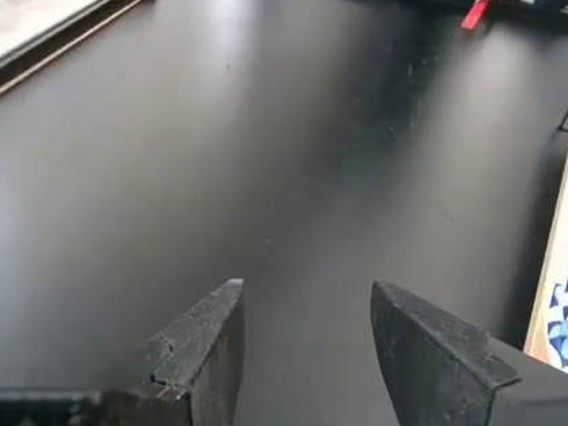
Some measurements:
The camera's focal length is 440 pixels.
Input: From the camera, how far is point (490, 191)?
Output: Somewhere near 371 millimetres.
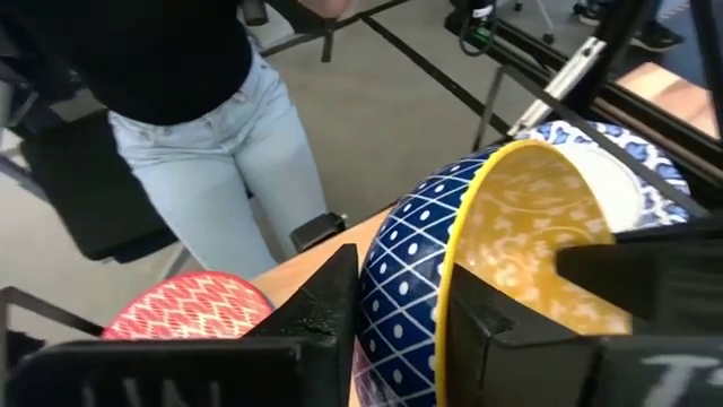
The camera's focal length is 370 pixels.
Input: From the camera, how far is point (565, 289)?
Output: Somewhere near 156 millimetres.
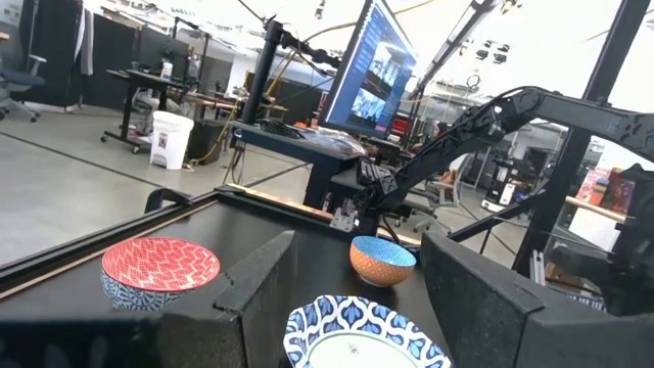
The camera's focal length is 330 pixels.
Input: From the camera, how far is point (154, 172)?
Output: Somewhere near 3404 millimetres.
